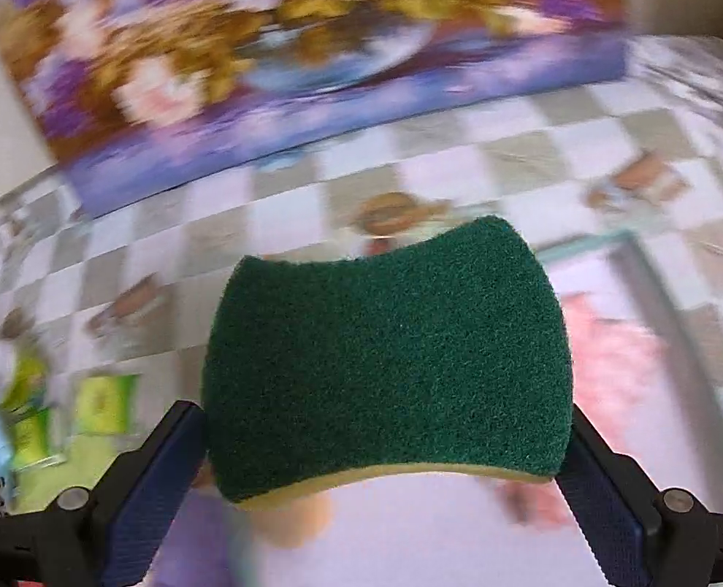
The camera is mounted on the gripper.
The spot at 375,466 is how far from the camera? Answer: 3.7 inches
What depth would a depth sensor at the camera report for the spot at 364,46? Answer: 13.2 inches
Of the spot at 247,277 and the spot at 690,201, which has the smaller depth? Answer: the spot at 247,277
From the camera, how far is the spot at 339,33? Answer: 12.8 inches
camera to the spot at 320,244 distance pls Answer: 13.5 inches
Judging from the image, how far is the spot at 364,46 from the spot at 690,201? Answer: 11.8 inches
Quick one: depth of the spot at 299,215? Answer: 14.2 inches
